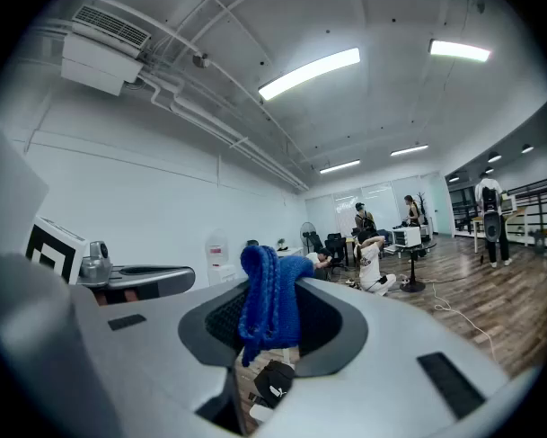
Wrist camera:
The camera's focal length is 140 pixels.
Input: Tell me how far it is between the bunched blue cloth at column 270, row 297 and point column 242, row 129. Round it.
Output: Close to 3.30 m.
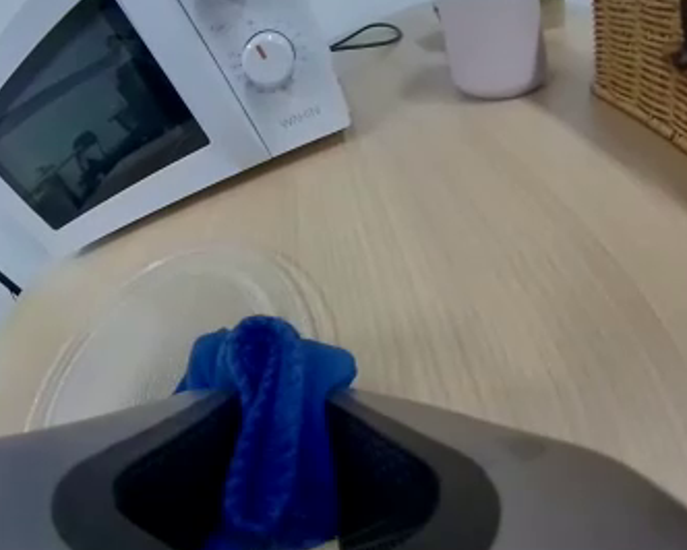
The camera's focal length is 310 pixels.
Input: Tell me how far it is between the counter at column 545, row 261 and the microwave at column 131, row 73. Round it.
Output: Close to 0.32 m.
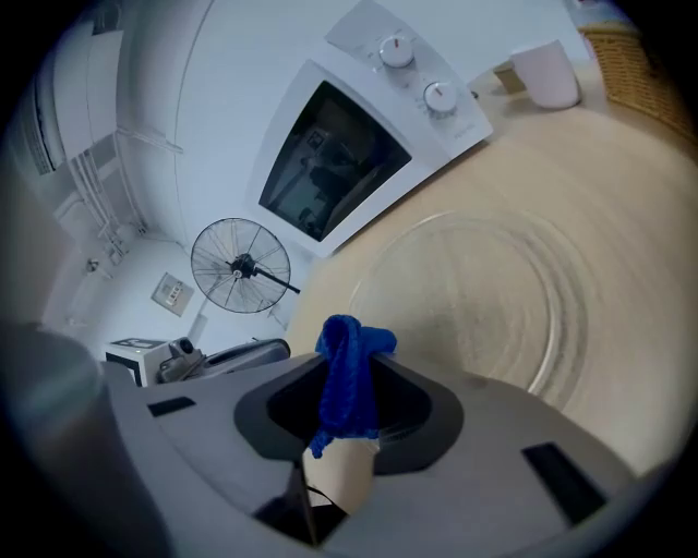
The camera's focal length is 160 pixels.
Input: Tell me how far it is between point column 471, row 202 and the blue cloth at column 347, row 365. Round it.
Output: Close to 0.21 m.
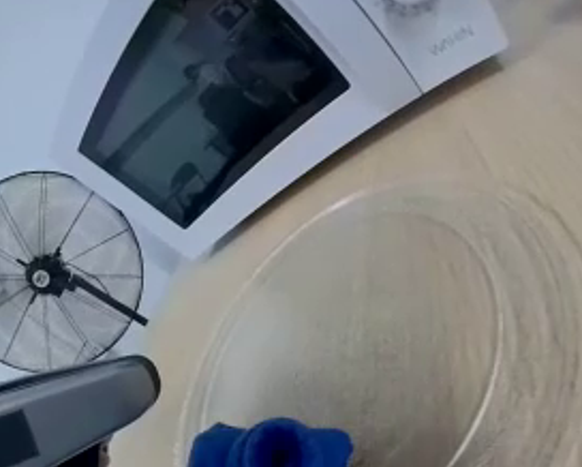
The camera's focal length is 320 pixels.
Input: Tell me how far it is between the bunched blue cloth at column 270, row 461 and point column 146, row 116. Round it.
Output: Close to 0.35 m.
